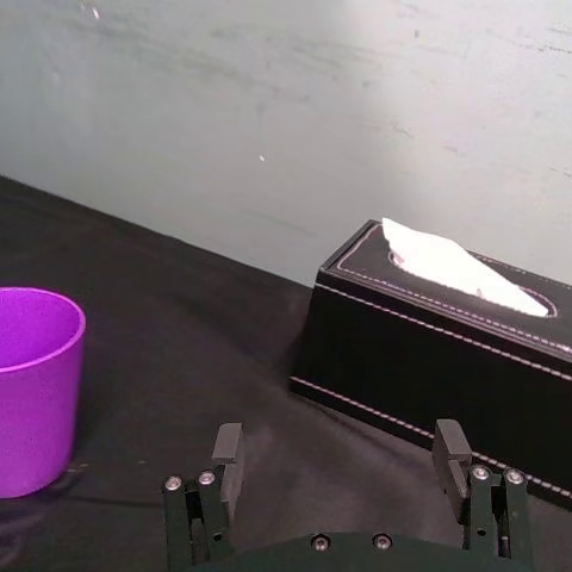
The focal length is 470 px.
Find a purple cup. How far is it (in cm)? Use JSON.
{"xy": [1, 346], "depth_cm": 22.9}
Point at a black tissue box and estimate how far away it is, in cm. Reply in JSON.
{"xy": [569, 398], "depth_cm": 25.5}
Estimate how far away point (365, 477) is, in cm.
27.2
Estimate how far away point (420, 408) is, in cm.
29.2
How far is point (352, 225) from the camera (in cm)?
70.1
